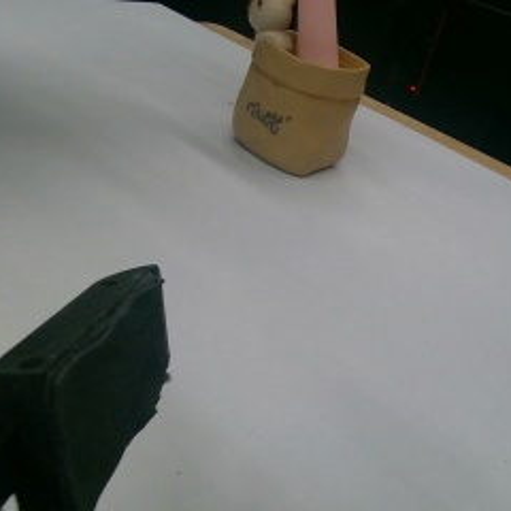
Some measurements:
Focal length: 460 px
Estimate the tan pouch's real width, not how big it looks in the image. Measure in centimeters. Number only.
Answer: 7.7
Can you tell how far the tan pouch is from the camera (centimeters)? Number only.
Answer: 29.3
